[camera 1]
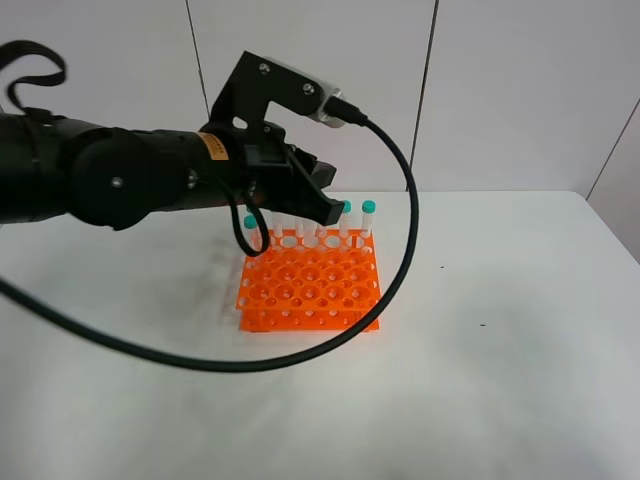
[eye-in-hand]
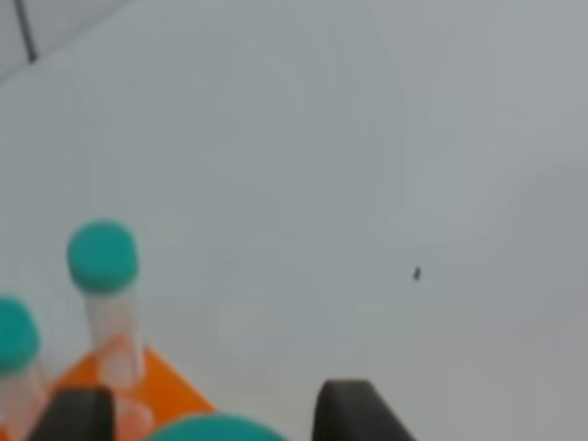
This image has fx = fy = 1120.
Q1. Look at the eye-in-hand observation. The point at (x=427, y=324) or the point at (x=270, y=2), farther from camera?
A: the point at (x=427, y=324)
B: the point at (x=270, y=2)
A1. B

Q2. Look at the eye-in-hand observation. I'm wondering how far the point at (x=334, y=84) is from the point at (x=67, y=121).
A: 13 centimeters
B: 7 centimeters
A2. A

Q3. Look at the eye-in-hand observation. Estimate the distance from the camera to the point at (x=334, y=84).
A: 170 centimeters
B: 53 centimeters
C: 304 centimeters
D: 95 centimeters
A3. B

